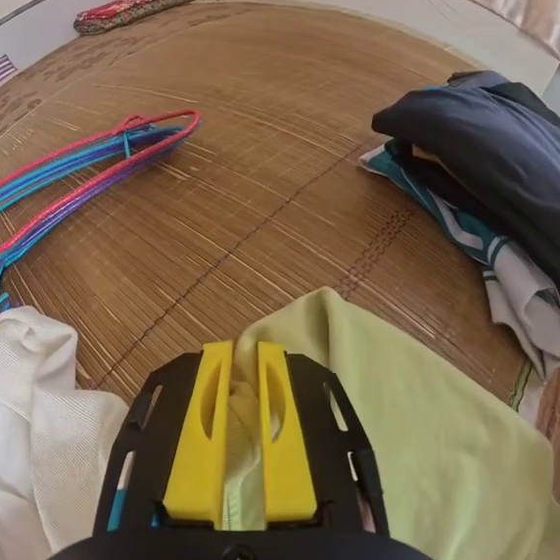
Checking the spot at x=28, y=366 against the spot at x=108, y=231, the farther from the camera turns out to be the spot at x=108, y=231.
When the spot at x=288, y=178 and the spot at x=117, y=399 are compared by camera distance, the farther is the spot at x=288, y=178.
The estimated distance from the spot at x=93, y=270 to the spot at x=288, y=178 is 24.9 cm.
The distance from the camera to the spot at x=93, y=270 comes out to 26.1 cm.
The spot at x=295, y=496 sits 5.4 cm from the camera.
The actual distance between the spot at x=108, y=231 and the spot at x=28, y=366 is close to 18.1 cm.
